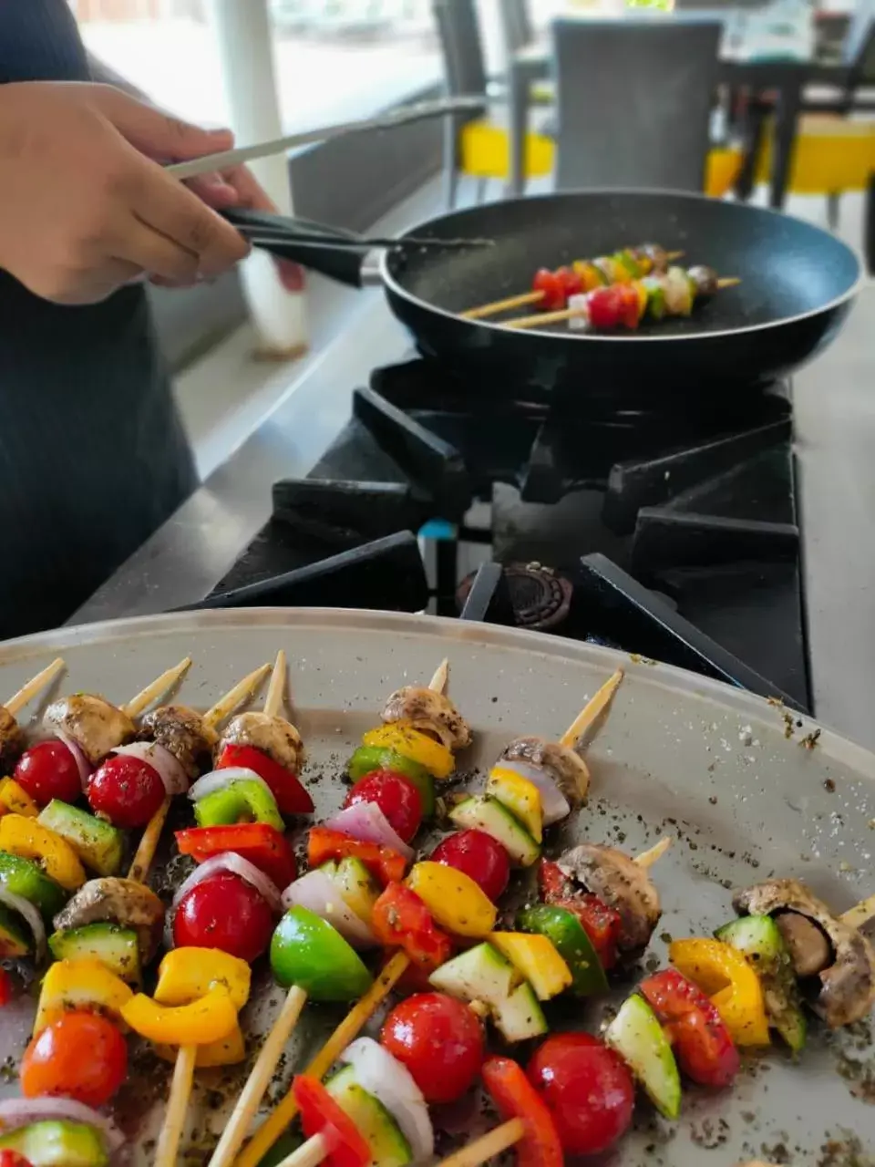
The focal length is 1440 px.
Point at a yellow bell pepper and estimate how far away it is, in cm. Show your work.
Pixel: (183, 1019)
Endpoints: (125, 1020), (236, 1017)
Size in the image = √((236 - 125)² + (1020 - 1017)²) = 111 px
Actual size ≈ 3.2 cm
Distance from the camera = focal length · actual size / size in the image = 1440 · 3.2 / 111 = 41.5 cm
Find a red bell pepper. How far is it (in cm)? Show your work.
Pixel: (242, 846)
Endpoints: (176, 832), (294, 859)
Size in the image = √((294 - 176)² + (859 - 832)²) = 121 px
Actual size ≈ 3.9 cm
Distance from the camera = focal length · actual size / size in the image = 1440 · 3.9 / 121 = 46.4 cm
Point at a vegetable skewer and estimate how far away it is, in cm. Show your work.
Pixel: (634, 300)
Endpoints: (504, 325), (737, 279)
Size in the image = √((737 - 504)² + (325 - 279)²) = 237 px
Actual size ≈ 12.2 cm
Distance from the camera = focal length · actual size / size in the image = 1440 · 12.2 / 237 = 74.1 cm
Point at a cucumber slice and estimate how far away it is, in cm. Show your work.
Pixel: (770, 974)
Endpoints: (744, 916), (803, 1047)
Size in the image = √((803 - 744)² + (1047 - 916)²) = 144 px
Actual size ≈ 4.3 cm
Distance from the camera = focal length · actual size / size in the image = 1440 · 4.3 / 144 = 43.0 cm
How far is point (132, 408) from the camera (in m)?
0.733
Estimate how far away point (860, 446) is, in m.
0.679
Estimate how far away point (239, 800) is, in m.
0.473
